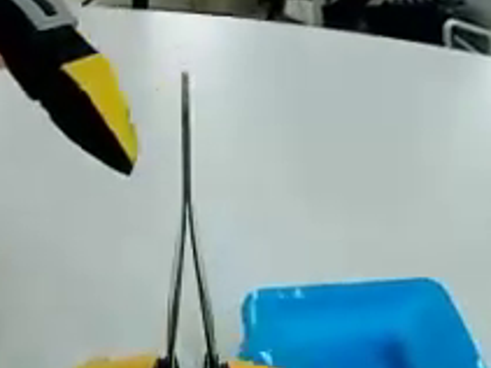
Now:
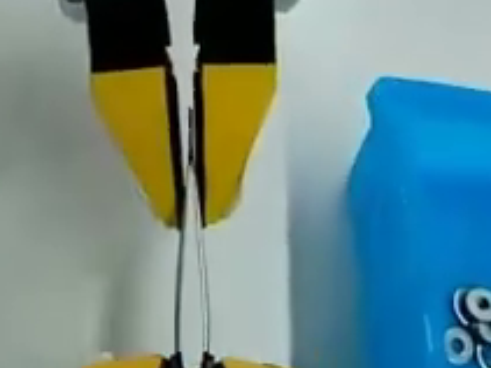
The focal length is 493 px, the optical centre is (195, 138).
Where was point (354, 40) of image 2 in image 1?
[237, 233]
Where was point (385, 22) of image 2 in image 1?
[264, 209]
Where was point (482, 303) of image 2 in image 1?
out of view
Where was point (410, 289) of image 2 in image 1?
out of view
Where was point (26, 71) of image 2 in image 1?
out of view
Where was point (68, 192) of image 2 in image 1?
out of view
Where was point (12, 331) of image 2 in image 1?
out of view
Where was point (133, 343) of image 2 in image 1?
out of view
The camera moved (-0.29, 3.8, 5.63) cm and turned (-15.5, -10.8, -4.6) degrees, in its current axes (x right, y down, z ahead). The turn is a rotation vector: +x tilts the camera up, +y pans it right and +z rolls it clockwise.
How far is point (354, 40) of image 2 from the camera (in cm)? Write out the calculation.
Match in image 1: (237, 233)
Lens distortion: too large to triangulate
Depth by eye: about 27.8 cm
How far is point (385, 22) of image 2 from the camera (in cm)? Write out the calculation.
Match in image 1: (264, 209)
Lens distortion: too large to triangulate
Depth by eye: about 29.6 cm
